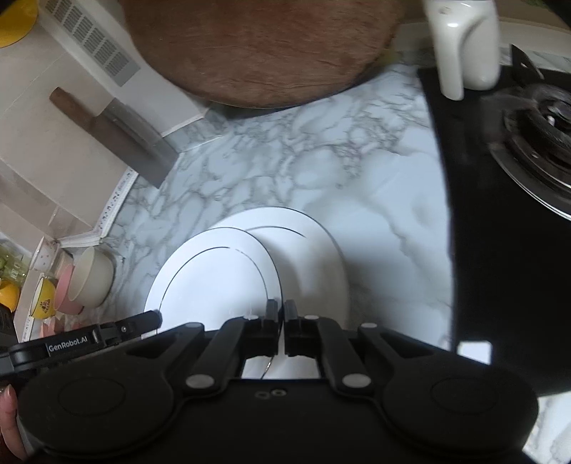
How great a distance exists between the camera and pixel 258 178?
0.34 m

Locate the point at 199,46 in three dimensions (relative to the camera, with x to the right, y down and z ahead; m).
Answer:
(-0.115, -0.279, 0.289)

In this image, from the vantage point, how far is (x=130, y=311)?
1.121 ft

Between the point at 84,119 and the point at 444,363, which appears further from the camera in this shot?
the point at 84,119

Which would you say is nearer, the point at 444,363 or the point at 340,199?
the point at 444,363

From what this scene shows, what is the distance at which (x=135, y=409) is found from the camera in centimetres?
4.2

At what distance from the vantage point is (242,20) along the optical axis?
0.830 feet

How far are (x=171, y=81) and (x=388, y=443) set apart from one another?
0.47 m

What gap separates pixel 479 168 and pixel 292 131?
252mm

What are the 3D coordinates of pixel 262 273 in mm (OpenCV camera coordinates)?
(-12, 21, 180)

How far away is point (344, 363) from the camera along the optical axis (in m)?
0.07

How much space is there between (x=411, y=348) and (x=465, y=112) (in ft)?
0.94

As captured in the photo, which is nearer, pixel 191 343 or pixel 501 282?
pixel 191 343

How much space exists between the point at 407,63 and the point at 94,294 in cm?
64.7

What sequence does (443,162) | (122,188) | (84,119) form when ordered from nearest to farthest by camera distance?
(443,162)
(84,119)
(122,188)

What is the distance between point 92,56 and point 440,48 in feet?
1.78

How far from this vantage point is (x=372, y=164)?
0.26m

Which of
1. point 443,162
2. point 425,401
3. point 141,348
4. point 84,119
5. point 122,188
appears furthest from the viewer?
point 122,188

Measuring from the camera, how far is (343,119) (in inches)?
12.45

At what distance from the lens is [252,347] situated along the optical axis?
0.10m

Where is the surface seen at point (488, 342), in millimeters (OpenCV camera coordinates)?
(138, 66, 127)

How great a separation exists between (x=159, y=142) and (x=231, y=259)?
40.9cm

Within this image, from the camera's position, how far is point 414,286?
0.596 ft
